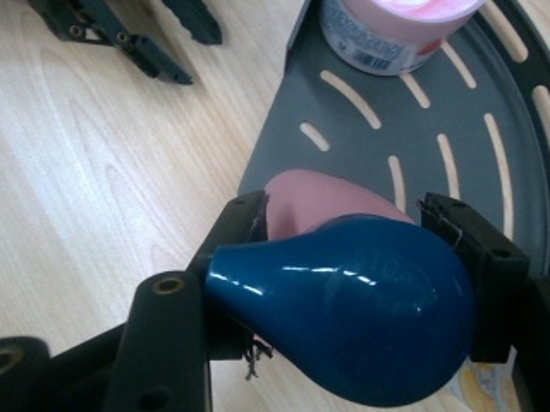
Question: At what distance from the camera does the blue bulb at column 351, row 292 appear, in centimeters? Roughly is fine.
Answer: 7 cm.

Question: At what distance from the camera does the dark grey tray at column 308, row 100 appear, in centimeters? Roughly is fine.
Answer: 26 cm.

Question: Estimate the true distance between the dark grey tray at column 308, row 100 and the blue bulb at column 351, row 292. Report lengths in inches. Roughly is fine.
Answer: 8 in.

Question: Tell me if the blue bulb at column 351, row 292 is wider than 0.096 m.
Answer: No.

